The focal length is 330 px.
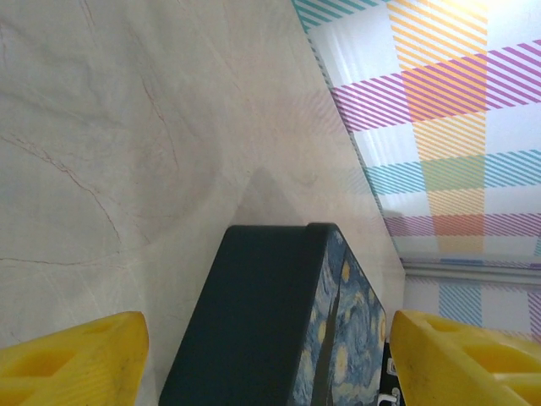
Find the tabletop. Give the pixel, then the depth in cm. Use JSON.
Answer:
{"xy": [127, 127], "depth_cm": 16.5}

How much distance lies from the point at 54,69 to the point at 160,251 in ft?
0.320

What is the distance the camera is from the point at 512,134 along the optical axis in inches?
17.25

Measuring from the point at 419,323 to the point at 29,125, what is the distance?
150 millimetres

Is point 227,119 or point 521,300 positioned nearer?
point 227,119

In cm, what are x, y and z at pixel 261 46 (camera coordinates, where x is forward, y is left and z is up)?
(27.5, 0.3, 13.1)

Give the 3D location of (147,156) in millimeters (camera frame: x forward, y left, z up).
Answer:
(175, 62, 25)

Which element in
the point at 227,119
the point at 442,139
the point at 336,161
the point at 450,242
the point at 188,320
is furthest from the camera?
the point at 450,242

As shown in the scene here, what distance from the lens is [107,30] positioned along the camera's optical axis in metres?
0.157

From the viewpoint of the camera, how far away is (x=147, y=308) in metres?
0.172

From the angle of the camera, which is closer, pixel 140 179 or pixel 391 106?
pixel 140 179

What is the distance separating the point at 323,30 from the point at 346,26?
25mm

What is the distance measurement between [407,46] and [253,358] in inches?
14.33

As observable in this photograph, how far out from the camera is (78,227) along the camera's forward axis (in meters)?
0.143

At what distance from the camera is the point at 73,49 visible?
0.468 ft

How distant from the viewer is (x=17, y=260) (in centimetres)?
12.3

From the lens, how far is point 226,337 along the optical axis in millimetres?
181

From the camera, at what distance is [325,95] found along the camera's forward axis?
39.7cm
